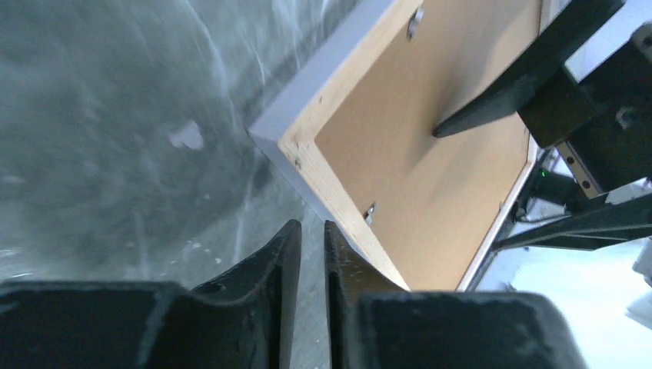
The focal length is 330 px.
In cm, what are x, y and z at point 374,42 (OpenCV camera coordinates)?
(2.3, -6.7, 15.5)

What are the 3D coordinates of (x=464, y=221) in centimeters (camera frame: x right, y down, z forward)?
(16.5, 4.1, 39.1)

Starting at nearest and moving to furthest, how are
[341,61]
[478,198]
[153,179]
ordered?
[153,179], [341,61], [478,198]

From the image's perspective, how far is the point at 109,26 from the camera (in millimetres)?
97

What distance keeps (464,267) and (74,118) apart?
1.544ft

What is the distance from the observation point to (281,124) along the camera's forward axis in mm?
136

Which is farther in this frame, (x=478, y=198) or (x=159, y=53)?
(x=478, y=198)

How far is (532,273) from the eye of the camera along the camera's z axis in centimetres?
102.9

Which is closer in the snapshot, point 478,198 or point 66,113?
point 66,113

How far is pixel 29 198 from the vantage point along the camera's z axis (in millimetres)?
97

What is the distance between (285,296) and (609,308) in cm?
120.9

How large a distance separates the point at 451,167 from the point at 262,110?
8.55 inches

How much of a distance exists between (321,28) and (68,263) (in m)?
0.138

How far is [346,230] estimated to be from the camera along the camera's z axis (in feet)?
0.626

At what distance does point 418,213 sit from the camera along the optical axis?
28.5cm

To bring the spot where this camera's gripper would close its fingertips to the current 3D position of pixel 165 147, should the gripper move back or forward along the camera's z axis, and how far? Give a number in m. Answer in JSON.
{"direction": "back", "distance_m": 0.029}

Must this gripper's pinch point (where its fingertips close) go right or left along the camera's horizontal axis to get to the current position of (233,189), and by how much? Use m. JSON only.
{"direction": "left", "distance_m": 0.035}

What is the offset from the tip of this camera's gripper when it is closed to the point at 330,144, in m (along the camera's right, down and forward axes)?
(0.009, -0.039, 0.022)

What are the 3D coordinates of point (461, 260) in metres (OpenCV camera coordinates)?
(0.182, 0.099, 0.440)

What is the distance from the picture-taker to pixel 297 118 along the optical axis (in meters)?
0.136

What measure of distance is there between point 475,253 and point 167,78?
1.570ft

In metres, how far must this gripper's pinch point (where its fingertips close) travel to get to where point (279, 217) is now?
0.033

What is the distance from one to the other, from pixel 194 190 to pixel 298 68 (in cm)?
7.2

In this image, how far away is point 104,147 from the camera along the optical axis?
0.349ft

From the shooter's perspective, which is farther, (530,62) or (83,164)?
(530,62)

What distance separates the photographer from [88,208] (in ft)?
0.356

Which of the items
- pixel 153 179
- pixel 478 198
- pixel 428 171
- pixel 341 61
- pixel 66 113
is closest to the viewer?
pixel 66 113
